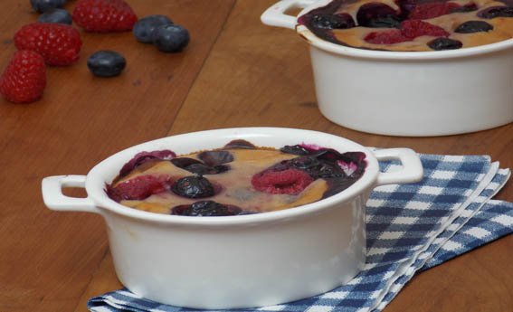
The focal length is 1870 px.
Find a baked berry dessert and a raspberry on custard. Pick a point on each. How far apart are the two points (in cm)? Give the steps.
Baked berry dessert: at (233, 178), depth ~ 73.6 cm
Raspberry on custard: at (139, 187), depth ~ 72.4 cm
Gap in the image plane ~ 3.6 cm
Depth gap = 73.6 - 72.4 = 1.2 cm
Total distance = sqrt(gap in the image plane**2 + depth gap**2) = sqrt(3.6**2 + 1.2**2) = 3.8 cm
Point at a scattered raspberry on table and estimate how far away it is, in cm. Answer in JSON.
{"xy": [51, 42], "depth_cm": 103.6}
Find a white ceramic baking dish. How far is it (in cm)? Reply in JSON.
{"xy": [235, 239], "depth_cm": 69.2}
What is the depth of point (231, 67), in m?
1.024
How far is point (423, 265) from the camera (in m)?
0.747
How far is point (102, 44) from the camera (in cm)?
108.3
